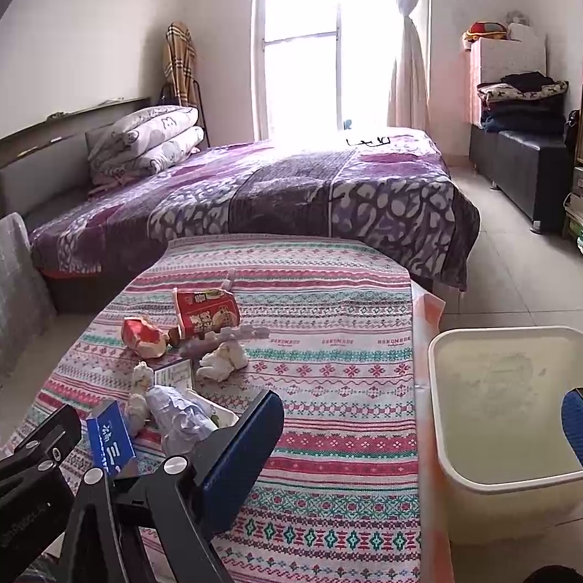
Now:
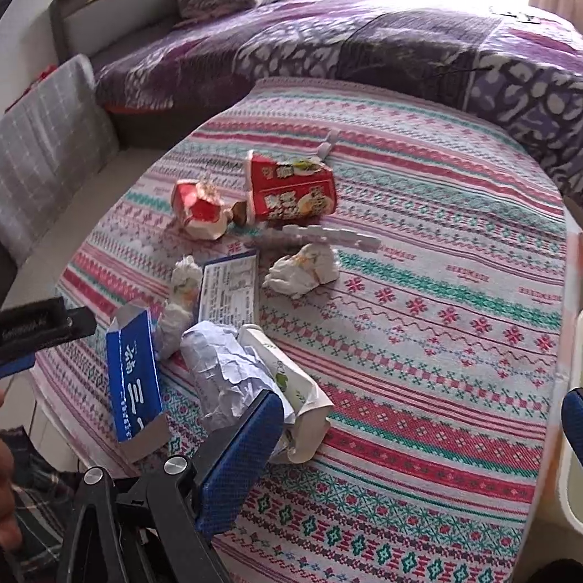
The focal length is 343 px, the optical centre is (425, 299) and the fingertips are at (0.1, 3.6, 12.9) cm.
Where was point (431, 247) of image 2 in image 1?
[310, 332]
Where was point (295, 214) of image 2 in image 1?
[211, 326]
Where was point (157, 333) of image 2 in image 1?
[125, 417]
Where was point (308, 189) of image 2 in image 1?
[217, 308]
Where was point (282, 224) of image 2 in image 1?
[204, 333]
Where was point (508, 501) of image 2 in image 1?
[397, 476]
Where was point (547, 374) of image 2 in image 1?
[407, 387]
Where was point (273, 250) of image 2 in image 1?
[201, 355]
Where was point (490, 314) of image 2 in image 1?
[357, 362]
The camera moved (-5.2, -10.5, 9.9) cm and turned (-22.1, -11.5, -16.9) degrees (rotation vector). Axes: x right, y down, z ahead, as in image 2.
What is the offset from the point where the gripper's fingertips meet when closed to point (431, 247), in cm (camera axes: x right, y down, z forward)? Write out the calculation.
Same point in image 1: (310, 332)
Lens distortion: small
Corrected for the turn = (310, 332) rotated by (22.1, 11.5, 16.9) degrees = (394, 174)
Shift in y = 174 − 247 = -73 px
Pixels from centre = 174 − 299 = -125 px
Depth = (focal length × move down − pixels from centre × move ahead) / shift = (343 × (-10.5) − (-125) × 9.9) / (-73) = (-3601.5 − (-1237.5)) / (-73) = -2364 / (-73) = 32.4 cm
Right of the camera = (x − centre x) × depth / focal length = (431 − 425) × 32.4 / 343 = 0.6 cm
Down from the camera = (y − centre y) × depth / focal length = (247 − 299) × 32.4 / 343 = -4.9 cm
Offset = (right, down, depth) − fingertips = (0.6, -4.9, 32.4) − (0.1, 3.6, 12.9) = (0.5, -8.5, 19.5) cm
Is that point where the fingertips would close? no
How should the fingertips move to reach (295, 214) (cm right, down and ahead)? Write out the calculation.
Same point in image 1: (211, 326)
Lens distortion: noticeable, but triangulation still works here
Corrected for the turn = (211, 326) rotated by (22.1, 11.5, 16.9) degrees = (305, 142)
Shift in y = 142 − 214 = -72 px
Pixels from centre = 142 − 299 = -157 px
Depth = (focal length × move down − pixels from centre × move ahead) / shift = (343 × (-10.5) − (-157) × 9.9) / (-72) = (-3601.5 − (-1554.3)) / (-72) = -2047.2 / (-72) = 28.4 cm
Right of the camera ≈ -11.7 cm
Down from the camera ≈ -7.6 cm
Offset = (right, down, depth) − fingertips = (-11.7, -7.6, 28.4) − (0.1, 3.6, 12.9) = (-11.8, -11.2, 15.5) cm
Is that point where the fingertips would close? no
